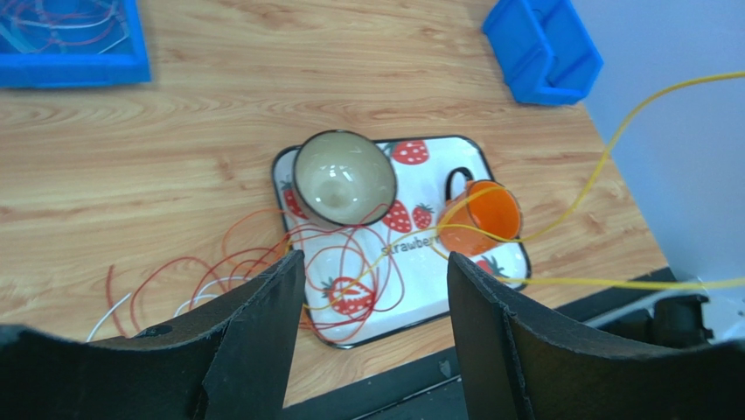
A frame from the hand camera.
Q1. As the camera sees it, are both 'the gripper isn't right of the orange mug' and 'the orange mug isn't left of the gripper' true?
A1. yes

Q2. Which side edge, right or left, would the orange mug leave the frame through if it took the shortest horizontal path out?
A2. right

